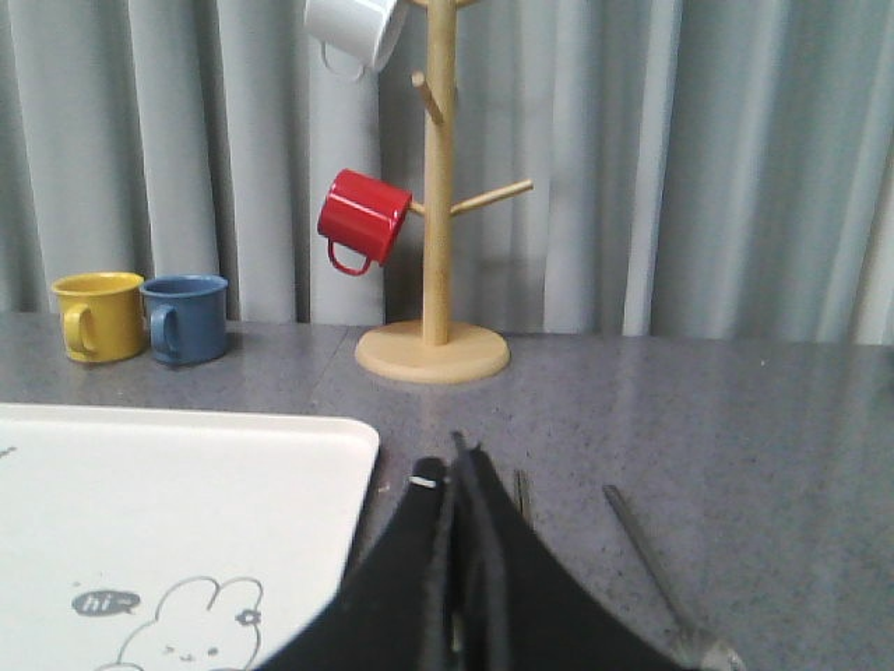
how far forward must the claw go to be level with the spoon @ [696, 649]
Around 144 mm.
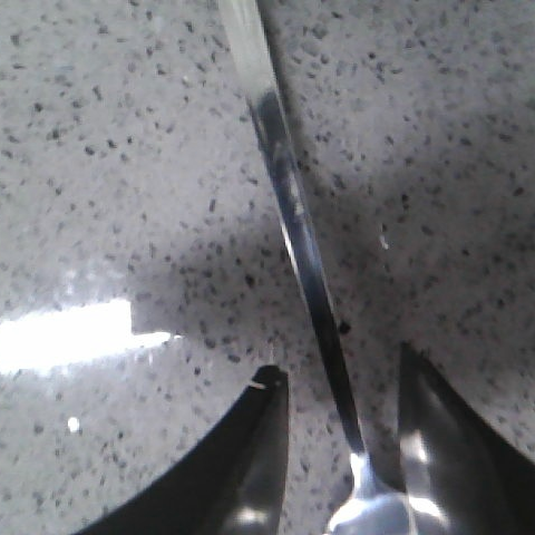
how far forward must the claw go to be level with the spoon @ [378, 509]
Around 18 mm.
